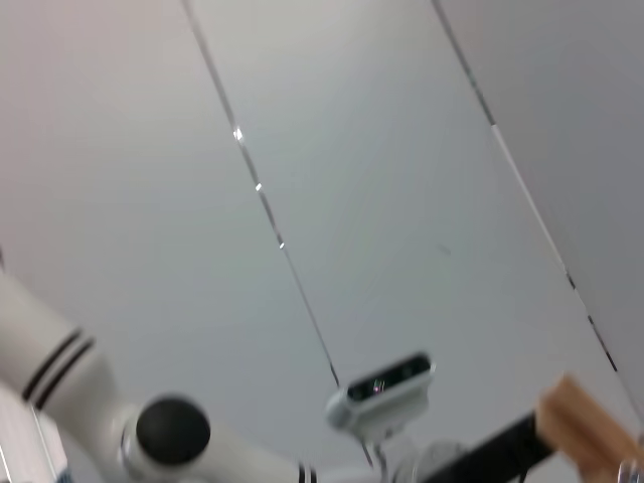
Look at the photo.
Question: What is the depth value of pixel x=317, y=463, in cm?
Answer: ~88.3 cm

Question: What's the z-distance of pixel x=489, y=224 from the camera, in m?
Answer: ~0.991 m

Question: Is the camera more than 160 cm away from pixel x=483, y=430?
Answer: No

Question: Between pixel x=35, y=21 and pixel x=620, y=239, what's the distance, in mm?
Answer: ~946 mm

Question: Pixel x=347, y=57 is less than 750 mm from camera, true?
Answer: No

